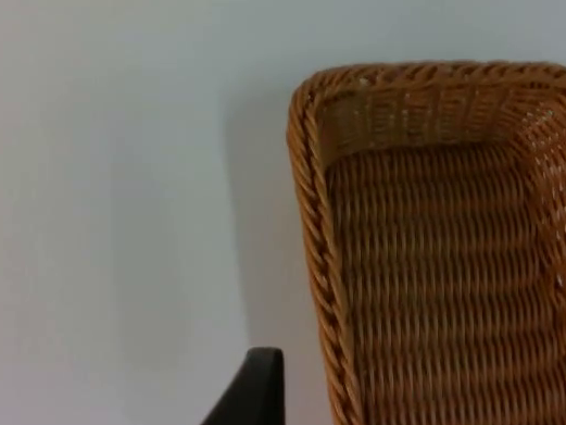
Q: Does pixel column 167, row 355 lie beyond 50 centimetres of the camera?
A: Nope
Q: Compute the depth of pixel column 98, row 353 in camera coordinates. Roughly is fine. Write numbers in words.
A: Thirty-five centimetres
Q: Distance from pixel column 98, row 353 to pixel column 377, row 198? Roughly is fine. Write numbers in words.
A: Eighteen centimetres
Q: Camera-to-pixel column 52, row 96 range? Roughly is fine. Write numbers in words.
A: Thirty-nine centimetres
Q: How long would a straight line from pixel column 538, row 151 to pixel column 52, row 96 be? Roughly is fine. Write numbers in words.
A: Twenty-nine centimetres
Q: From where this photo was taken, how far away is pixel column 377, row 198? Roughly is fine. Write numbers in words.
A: Thirty-nine centimetres
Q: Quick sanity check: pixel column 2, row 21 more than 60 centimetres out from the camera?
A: Nope
